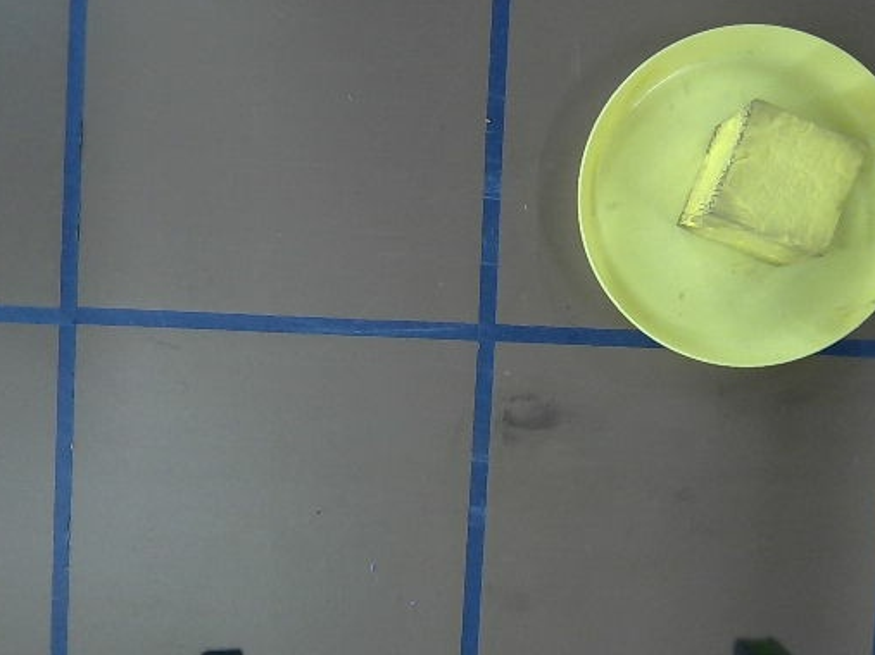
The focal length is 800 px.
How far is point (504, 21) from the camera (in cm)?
44.9
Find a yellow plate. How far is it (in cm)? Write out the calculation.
Pixel: (713, 304)
Endpoints: (627, 316), (870, 74)
Size in pixels = sqrt((870 - 627)^2 + (316 - 74)^2) = 343 px
Actual size: about 18.2 cm
Depth = focal length * actual size / size in pixels = 800 * 18.2 / 343 = 42.4 cm
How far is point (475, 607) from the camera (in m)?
0.466
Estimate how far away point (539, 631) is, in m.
0.466
